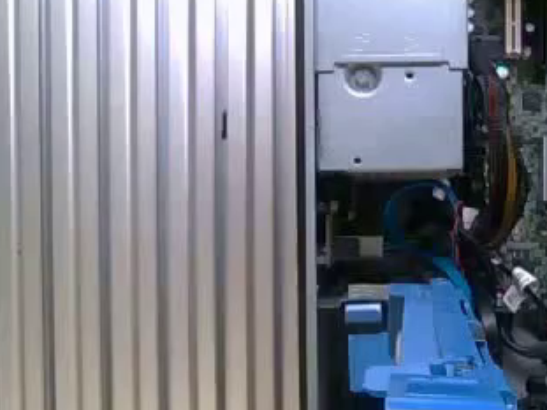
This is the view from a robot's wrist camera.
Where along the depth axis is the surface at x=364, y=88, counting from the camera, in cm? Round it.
30 cm
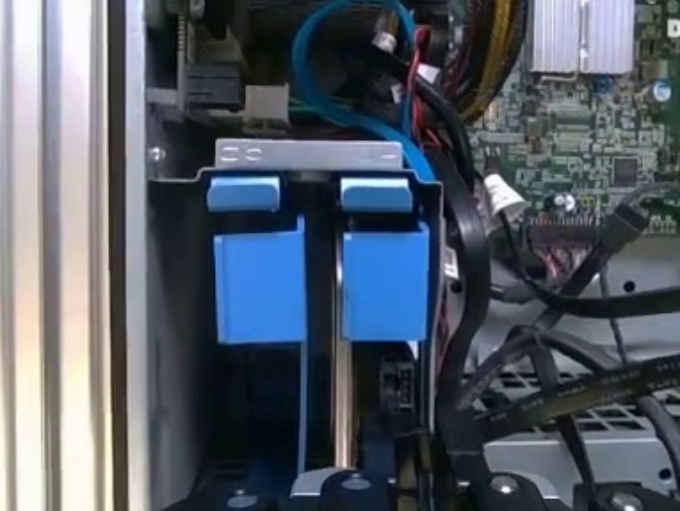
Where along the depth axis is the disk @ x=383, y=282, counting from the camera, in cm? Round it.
17 cm
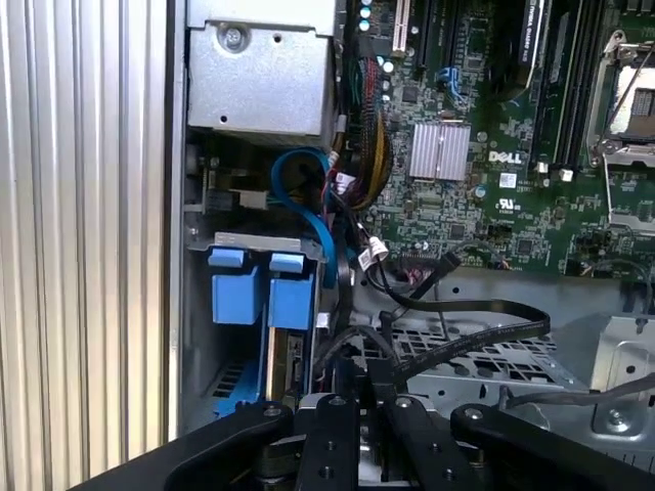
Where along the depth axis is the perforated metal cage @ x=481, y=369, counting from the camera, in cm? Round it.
29 cm
